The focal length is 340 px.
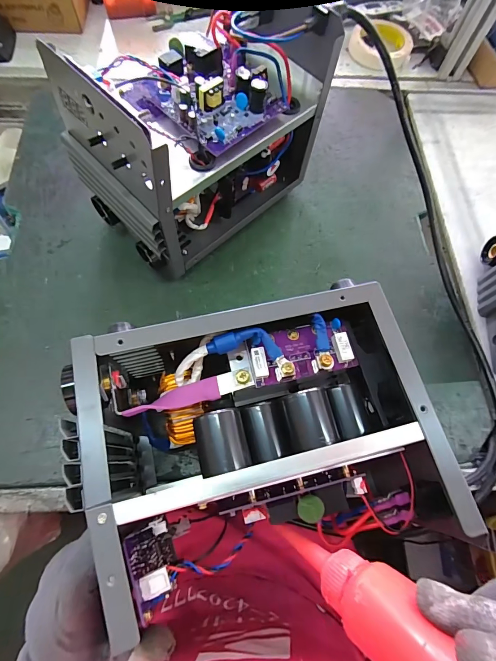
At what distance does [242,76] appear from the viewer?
31.5 centimetres

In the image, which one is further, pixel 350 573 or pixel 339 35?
pixel 339 35

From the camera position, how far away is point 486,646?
0.120 meters

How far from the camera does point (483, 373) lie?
0.394 m

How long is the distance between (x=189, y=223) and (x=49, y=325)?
202 mm

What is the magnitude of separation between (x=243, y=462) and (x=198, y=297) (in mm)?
239

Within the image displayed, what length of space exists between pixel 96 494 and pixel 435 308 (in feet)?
1.371

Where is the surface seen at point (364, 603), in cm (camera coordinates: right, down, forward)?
(5.6, 13.1, 16.2)

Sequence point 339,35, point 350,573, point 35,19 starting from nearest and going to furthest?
point 350,573, point 339,35, point 35,19

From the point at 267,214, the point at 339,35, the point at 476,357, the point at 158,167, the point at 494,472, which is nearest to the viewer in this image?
the point at 158,167

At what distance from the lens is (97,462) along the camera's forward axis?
0.674 ft

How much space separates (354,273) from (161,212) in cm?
25.9

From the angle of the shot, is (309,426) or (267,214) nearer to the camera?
(309,426)

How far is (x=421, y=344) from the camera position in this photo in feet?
1.332

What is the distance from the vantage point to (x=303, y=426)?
0.235m

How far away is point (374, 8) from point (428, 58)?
0.159 m

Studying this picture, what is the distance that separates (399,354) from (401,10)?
718 mm

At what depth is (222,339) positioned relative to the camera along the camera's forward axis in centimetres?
24.4

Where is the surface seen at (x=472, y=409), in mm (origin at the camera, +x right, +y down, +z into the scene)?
(258, 91, 385)

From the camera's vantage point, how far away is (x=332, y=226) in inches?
18.23

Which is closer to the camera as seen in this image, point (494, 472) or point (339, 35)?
point (339, 35)

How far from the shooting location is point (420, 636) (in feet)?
0.467

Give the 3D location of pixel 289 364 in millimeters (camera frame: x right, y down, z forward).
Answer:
(30, 25, 245)
